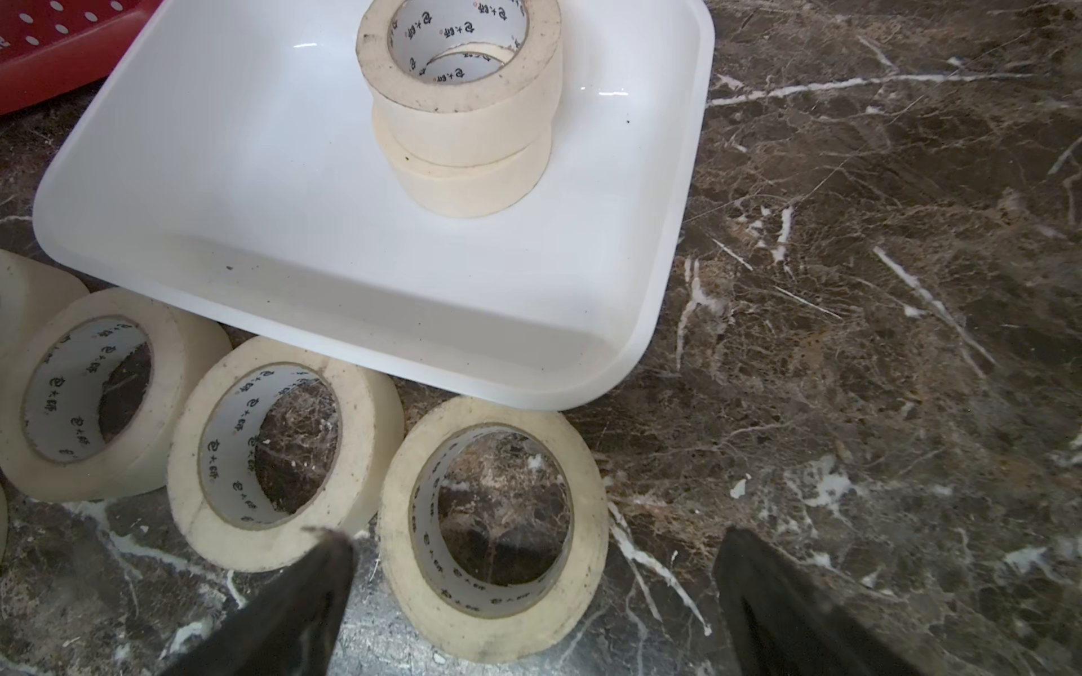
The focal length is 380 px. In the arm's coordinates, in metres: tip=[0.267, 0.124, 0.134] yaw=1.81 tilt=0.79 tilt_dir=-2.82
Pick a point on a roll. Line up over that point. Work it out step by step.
Roll: pixel (490, 623)
Where the gripper would land: (559, 507)
Gap right in the image ≈ -0.030 m
Gap up in the image ≈ -0.043 m
Image right, in the arm's axes = (cos(yaw), sin(yaw)) = (cos(1.81), sin(1.81)) = (-0.237, 0.972)
Image up, in the arm's axes = (-sin(yaw), cos(yaw)) = (-0.972, -0.237)
Move = gap right · image right + gap up · image up = -0.030 · (-0.237, 0.972) + (-0.043) · (-0.972, -0.237) = (0.049, -0.019) m
Target = tip + move = (0.267, 0.124) + (0.049, -0.019) = (0.316, 0.105) m
Length of the move = √(0.049² + (-0.019)²) = 0.053 m
Lined up before the move (within 0.02 m)? 0.053 ≥ 0.02, so no
